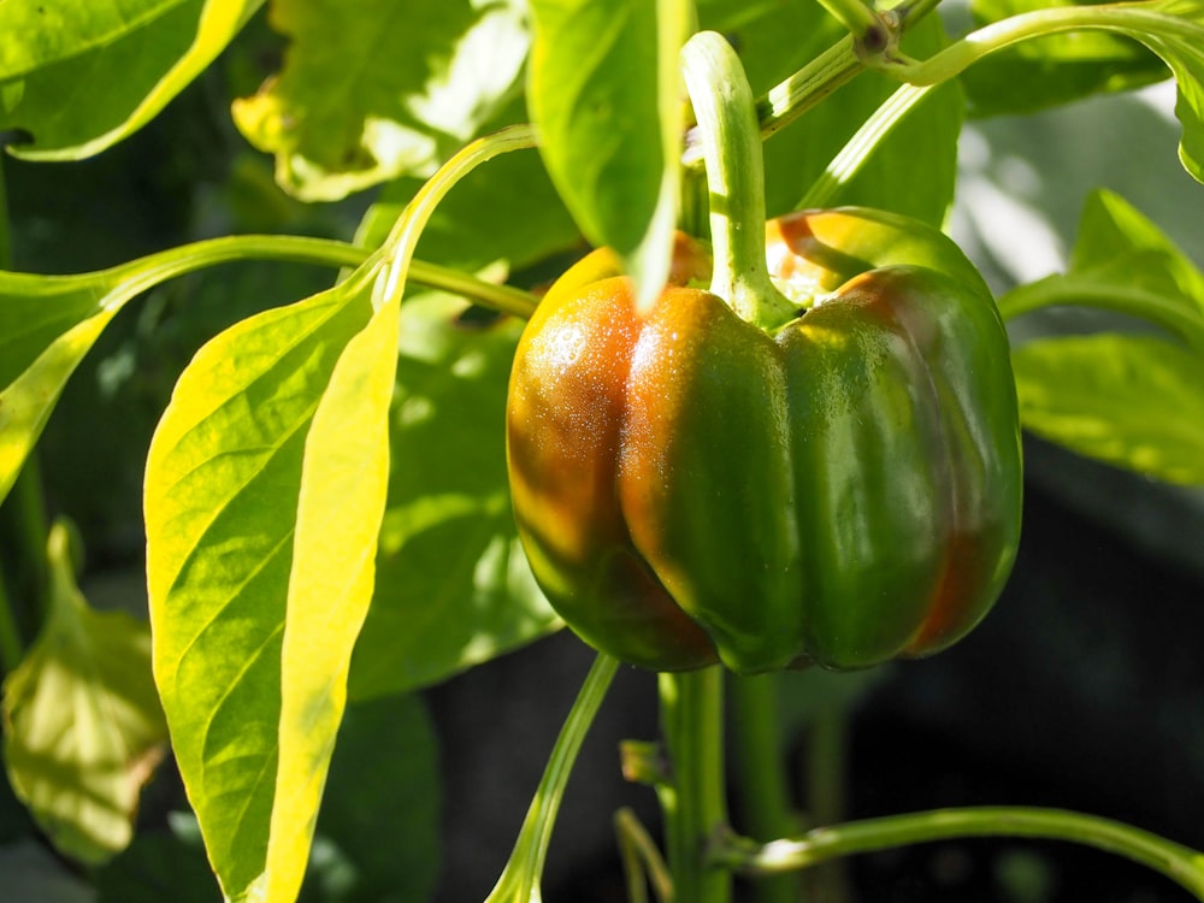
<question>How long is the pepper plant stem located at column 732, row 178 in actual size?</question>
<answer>I make the pepper plant stem located at column 732, row 178 about 4.4 centimeters.</answer>
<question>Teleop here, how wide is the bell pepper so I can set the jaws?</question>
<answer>8.3 centimeters, roughly.</answer>
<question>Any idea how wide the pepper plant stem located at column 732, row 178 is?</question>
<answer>Approximately 0.8 centimeters.</answer>
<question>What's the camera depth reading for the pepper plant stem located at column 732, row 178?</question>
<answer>The camera is 29.7 centimeters from the pepper plant stem located at column 732, row 178.</answer>
